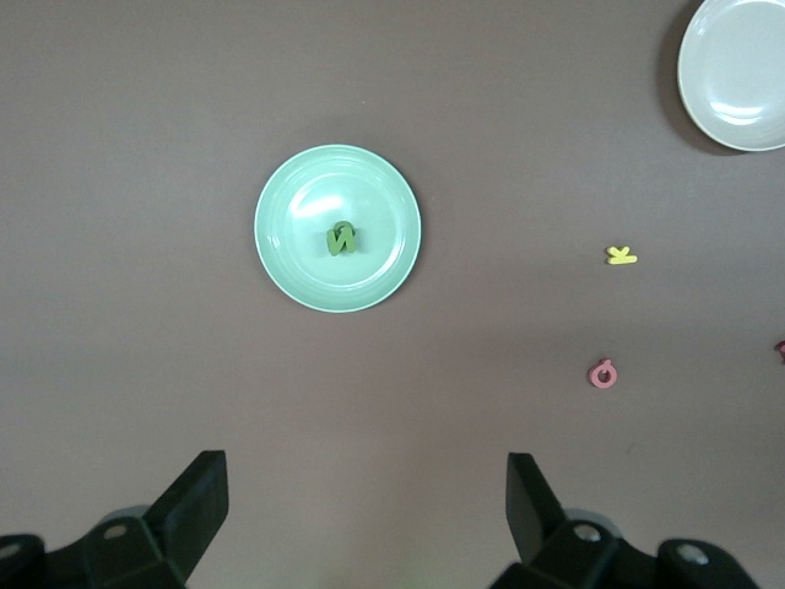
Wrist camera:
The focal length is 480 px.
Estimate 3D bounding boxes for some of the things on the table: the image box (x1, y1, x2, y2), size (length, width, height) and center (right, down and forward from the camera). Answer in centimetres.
1. mint green plate: [255, 145, 421, 313], [19.7, 19.4, 3.1], [-6.6, -7.8, 58.2] cm

